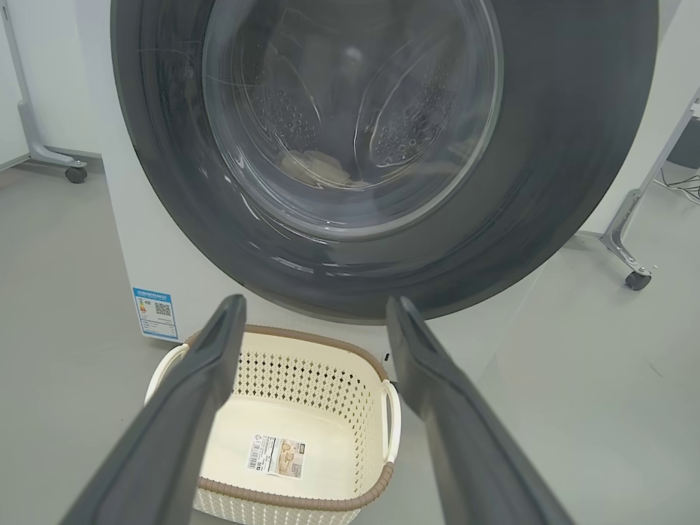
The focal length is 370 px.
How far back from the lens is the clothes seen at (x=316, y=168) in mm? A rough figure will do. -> 483
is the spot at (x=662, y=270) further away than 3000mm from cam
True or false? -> false
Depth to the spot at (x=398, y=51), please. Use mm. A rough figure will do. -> 393
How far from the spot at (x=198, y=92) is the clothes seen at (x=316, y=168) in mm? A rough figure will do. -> 169
